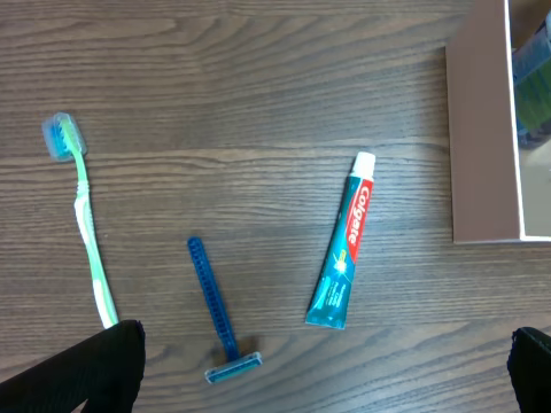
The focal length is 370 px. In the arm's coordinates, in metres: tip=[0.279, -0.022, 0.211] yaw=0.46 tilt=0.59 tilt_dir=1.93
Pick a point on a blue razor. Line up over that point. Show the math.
Blue razor: pixel (240, 365)
Where the gripper would land: (309, 282)
Error right in the picture ≈ -0.053 m
Error up in the picture ≈ -0.063 m
Picture right, in the arm's axes = (cos(yaw), sin(yaw)) = (cos(0.46), sin(0.46)) = (0.896, 0.444)
Picture up, in the arm's axes = (-sin(yaw), cos(yaw)) = (-0.444, 0.896)
Move = error right * picture right + error up * picture up = -0.053 * (0.896, 0.444) + (-0.063) * (-0.444, 0.896) = (-0.020, -0.080) m
Goal = tip + move = (0.279, -0.022) + (-0.020, -0.080) = (0.259, -0.102) m
Length of the move = sqrt((-0.020)^2 + (-0.080)^2) = 0.082 m
Lined up before moving (within 0.02 m)? 0.082 >= 0.02, so no
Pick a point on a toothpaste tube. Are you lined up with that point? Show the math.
Toothpaste tube: pixel (330, 305)
Where the gripper would land: (309, 282)
Error right in the picture ≈ 0.016 m
Error up in the picture ≈ -0.018 m
Picture right, in the arm's axes = (cos(yaw), sin(yaw)) = (cos(0.46), sin(0.46)) = (0.896, 0.444)
Picture up, in the arm's axes = (-sin(yaw), cos(yaw)) = (-0.444, 0.896)
Move = error right * picture right + error up * picture up = 0.016 * (0.896, 0.444) + (-0.018) * (-0.444, 0.896) = (0.022, -0.009) m
Goal = tip + move = (0.279, -0.022) + (0.022, -0.009) = (0.301, -0.031) m
Length of the move = sqrt(0.022^2 + (-0.009)^2) = 0.024 m
Lined up (within 0.02 m)? 0.024 >= 0.02, so no
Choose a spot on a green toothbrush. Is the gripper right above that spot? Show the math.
Green toothbrush: pixel (64, 139)
Where the gripper would land: (309, 282)
Error right in the picture ≈ -0.202 m
Error up in the picture ≈ 0.115 m
Picture right, in the arm's axes = (cos(yaw), sin(yaw)) = (cos(0.46), sin(0.46)) = (0.896, 0.444)
Picture up, in the arm's axes = (-sin(yaw), cos(yaw)) = (-0.444, 0.896)
Move = error right * picture right + error up * picture up = -0.202 * (0.896, 0.444) + 0.115 * (-0.444, 0.896) = (-0.232, 0.013) m
Goal = tip + move = (0.279, -0.022) + (-0.232, 0.013) = (0.047, -0.009) m
Length of the move = sqrt((-0.232)^2 + 0.013^2) = 0.232 m
Lined up (within 0.02 m)? 0.232 >= 0.02, so no
